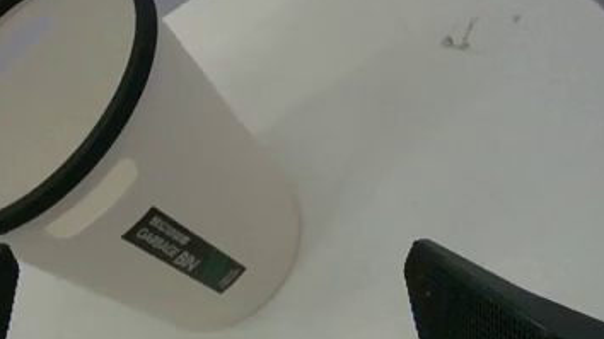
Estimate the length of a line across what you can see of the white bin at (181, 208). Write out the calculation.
Actual size ≈ 16.9 cm
Opposite edges: (66, 279), (163, 26)
Size in pixels = √((163 - 66)² + (279 - 26)²) = 271 px
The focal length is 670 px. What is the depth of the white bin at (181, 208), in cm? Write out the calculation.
Distance from the camera = focal length · actual size / size in pixels = 670 · 16.9 / 271 = 41.8 cm
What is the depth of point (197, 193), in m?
0.418
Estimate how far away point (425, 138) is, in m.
0.527
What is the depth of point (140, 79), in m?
0.351
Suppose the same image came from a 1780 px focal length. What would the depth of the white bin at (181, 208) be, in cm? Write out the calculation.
Distance from the camera = focal length · actual size / size in pixels = 1780 · 16.9 / 271 = 111.0 cm
